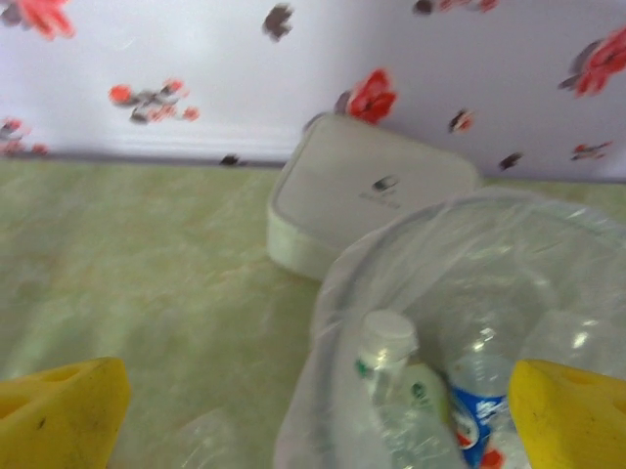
With a gradient filter shading the upper part of the frame, which of the blue-labelled bottle at (468, 410) or the white-capped bottle at (385, 337) receives heavier shading? Answer: the white-capped bottle
To slide the blue-labelled bottle at (468, 410) toward the centre of the photo, which side of it should you push on, left or right? Answer: right
Holding the gripper still, which way must the blue-labelled bottle at (468, 410) be shifted, left or right as the camera sees it, to end up at the gripper? Answer: left
